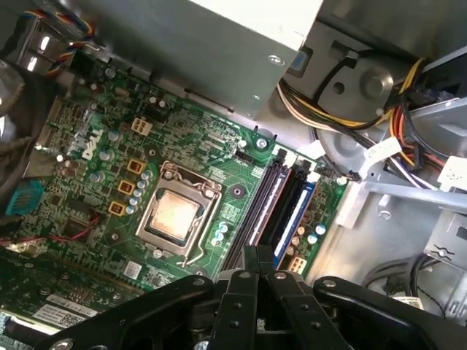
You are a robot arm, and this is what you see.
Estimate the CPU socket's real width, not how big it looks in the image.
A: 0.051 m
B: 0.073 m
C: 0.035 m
A
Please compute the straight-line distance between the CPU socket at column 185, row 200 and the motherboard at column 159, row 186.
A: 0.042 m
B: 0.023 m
B
